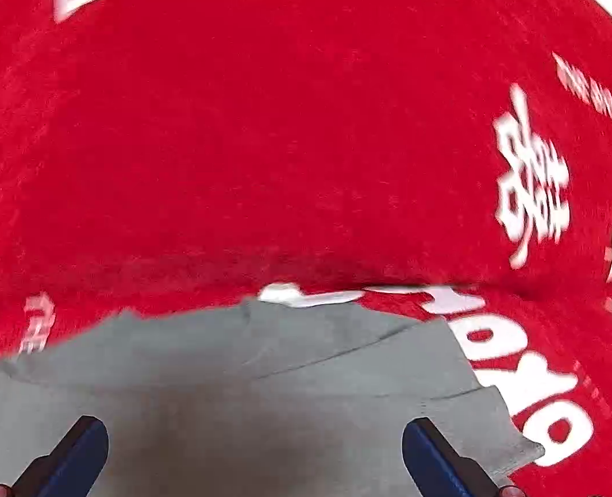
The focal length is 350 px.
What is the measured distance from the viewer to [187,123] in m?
0.247

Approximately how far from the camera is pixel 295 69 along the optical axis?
0.261m

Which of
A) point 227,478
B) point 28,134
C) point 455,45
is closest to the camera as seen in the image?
point 227,478

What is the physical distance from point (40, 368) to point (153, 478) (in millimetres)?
145

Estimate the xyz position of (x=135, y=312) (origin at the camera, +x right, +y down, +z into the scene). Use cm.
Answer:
(-15.7, 5.6, 29.7)

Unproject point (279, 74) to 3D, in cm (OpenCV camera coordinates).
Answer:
(-1.6, -13.9, 25.8)

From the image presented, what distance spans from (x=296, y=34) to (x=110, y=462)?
345mm

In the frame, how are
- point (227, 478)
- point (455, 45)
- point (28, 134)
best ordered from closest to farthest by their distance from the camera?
1. point (227, 478)
2. point (28, 134)
3. point (455, 45)

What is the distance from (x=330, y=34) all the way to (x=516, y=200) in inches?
10.31

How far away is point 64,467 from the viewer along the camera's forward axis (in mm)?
62

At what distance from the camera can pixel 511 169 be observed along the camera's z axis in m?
0.346

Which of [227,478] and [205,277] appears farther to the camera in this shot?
[205,277]

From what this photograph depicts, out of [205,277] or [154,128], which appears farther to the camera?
[205,277]

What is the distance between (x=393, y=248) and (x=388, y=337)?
0.270 ft

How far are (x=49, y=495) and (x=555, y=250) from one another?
0.549 m

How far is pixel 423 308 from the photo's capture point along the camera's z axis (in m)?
0.367

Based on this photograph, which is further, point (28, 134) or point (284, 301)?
point (284, 301)

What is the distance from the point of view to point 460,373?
0.883 ft

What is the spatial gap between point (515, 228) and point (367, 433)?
0.293 metres

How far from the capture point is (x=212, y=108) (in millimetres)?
250

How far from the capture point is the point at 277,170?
0.274 m

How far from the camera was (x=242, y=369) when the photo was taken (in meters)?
0.255

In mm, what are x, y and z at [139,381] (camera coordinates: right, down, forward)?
(-125, 98, 232)
